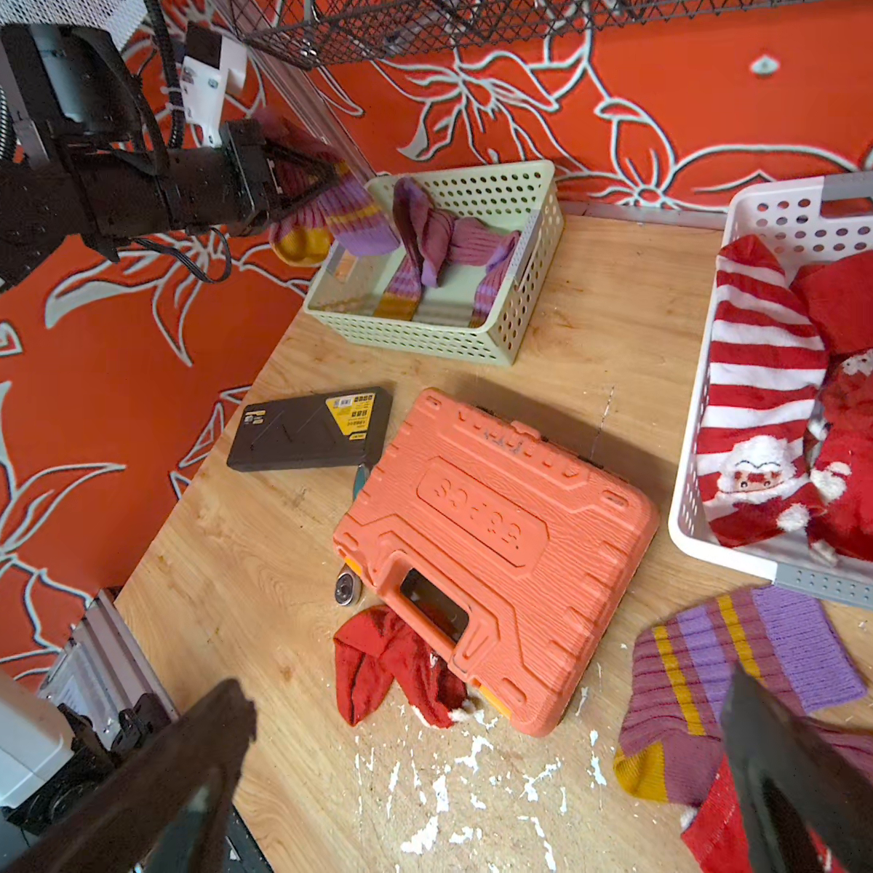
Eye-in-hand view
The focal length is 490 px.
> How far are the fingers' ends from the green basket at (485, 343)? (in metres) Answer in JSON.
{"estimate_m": 0.439}
